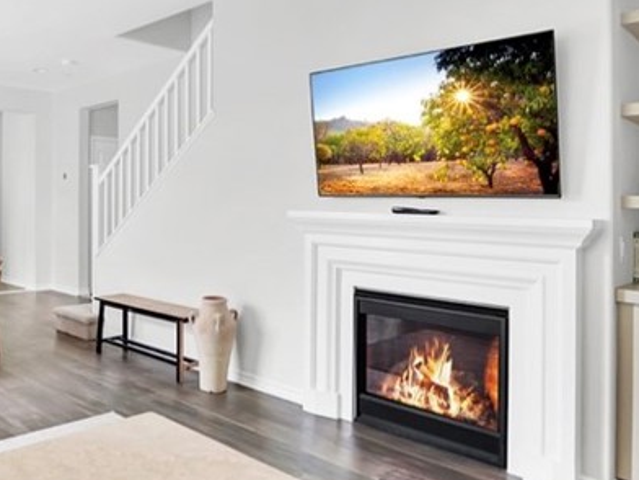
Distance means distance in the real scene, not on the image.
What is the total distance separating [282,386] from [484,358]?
1271 millimetres

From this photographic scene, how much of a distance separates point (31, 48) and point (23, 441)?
152 inches

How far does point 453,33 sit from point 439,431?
200 cm

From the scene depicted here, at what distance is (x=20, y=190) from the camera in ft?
24.5

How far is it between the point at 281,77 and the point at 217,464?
2487 millimetres

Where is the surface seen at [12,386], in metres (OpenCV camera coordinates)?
(-2.06, 0.97, 3.76)

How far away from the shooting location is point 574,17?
290 centimetres

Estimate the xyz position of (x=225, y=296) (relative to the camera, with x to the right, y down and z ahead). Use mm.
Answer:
(-698, 380, 4229)

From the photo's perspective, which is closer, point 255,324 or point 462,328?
point 462,328

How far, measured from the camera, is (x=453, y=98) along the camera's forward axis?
3159 millimetres

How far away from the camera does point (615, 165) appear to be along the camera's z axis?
289cm

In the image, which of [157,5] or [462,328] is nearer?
[462,328]

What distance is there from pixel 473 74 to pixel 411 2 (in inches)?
22.0

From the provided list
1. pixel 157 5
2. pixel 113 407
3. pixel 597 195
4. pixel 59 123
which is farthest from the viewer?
pixel 59 123

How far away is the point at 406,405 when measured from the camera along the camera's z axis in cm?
351

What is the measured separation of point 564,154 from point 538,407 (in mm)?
1121

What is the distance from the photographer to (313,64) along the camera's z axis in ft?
12.0

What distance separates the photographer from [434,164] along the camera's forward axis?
3273mm

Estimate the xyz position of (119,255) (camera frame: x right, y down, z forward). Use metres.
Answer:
(-1.73, 0.13, 4.96)

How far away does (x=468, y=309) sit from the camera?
328 centimetres

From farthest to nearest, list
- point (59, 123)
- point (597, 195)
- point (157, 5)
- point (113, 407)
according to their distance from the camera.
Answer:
point (59, 123) > point (157, 5) > point (113, 407) > point (597, 195)

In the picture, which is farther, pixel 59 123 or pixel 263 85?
pixel 59 123

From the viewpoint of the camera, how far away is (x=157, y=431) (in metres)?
2.28
